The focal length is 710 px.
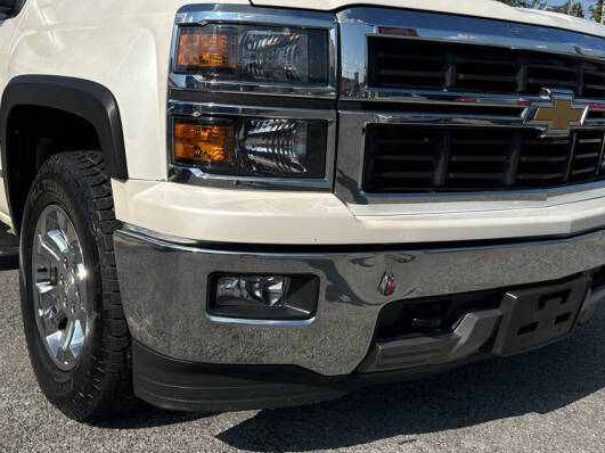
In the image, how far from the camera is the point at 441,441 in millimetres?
2311

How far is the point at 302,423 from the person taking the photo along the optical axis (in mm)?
2391

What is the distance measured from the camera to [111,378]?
6.80ft

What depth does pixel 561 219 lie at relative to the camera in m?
2.19

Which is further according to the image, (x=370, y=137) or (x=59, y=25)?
(x=59, y=25)

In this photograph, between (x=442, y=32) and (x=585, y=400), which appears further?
(x=585, y=400)

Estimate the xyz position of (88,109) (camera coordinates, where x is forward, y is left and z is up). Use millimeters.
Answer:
(2050, 630, 343)

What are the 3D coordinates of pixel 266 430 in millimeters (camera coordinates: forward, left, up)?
(2339, 120, -666)

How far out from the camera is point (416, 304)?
6.51 feet

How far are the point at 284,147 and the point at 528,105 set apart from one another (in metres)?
0.79

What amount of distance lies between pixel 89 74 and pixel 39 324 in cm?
95

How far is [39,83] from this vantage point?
237 cm

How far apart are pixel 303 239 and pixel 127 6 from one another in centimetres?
89

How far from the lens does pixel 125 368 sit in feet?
6.79

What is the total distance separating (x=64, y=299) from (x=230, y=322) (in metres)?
0.84

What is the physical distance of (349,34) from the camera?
71.2 inches

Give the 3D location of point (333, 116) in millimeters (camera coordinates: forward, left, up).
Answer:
(1802, -77, 278)

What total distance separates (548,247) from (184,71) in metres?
1.19

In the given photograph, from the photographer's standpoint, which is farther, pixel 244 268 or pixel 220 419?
pixel 220 419

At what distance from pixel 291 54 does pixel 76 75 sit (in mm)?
771

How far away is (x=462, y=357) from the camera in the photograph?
6.97 feet
